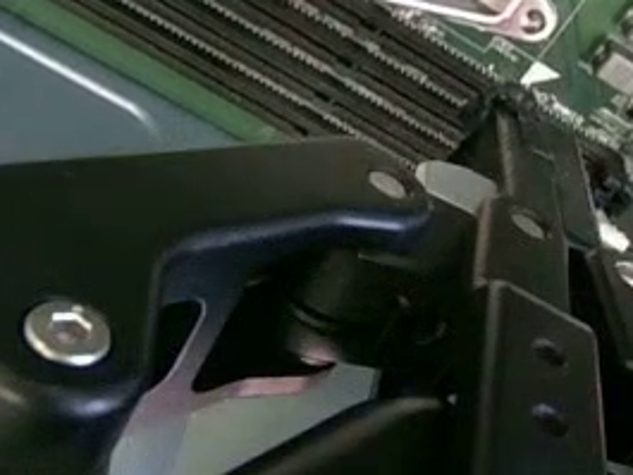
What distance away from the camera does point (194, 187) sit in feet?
0.33

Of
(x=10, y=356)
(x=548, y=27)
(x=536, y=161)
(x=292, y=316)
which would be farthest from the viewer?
(x=548, y=27)

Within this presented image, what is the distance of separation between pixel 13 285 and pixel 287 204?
0.109ft

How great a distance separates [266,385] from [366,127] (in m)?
0.12

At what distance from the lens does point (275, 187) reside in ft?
0.35

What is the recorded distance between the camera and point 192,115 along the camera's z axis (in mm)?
228

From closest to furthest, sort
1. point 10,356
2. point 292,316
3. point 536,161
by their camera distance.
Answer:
1. point 10,356
2. point 292,316
3. point 536,161

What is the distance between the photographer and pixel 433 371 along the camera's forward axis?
0.10m

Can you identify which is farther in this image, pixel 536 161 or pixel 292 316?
pixel 536 161

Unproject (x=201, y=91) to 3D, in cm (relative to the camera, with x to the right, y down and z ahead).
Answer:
(-2.6, -3.4, 22.3)

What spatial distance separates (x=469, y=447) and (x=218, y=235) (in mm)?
33

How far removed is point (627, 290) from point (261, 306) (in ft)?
0.15

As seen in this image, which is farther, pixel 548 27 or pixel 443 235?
pixel 548 27

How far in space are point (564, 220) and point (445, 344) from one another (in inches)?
1.37

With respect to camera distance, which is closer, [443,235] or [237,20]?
[443,235]

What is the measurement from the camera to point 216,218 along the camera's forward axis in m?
0.10

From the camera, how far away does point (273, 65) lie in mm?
215

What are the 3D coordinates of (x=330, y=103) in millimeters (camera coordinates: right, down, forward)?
(4, -31, 219)

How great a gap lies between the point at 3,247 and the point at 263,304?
1.45 inches

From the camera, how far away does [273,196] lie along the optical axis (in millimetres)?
105

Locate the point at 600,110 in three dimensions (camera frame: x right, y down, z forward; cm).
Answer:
(6.5, -2.9, 21.1)

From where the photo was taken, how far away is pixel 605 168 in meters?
0.21

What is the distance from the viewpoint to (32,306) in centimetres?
7.9
